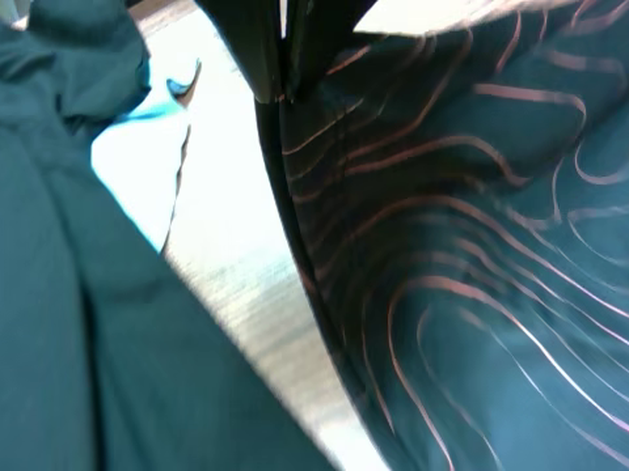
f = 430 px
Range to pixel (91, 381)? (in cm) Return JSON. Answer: {"value_cm": 18.7}
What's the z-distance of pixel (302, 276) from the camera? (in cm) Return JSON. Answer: {"value_cm": 21.9}
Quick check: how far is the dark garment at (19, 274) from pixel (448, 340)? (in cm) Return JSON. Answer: {"value_cm": 22.3}
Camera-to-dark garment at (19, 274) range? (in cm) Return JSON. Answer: {"value_cm": 21.8}
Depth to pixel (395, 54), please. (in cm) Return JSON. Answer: {"value_cm": 24.0}
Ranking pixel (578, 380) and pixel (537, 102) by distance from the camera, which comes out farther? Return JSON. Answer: {"value": "pixel (537, 102)"}
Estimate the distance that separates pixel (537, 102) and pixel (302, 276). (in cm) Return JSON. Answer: {"value_cm": 15.6}
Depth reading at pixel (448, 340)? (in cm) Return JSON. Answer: {"value_cm": 19.6}
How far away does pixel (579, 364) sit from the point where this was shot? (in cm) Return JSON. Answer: {"value_cm": 18.8}
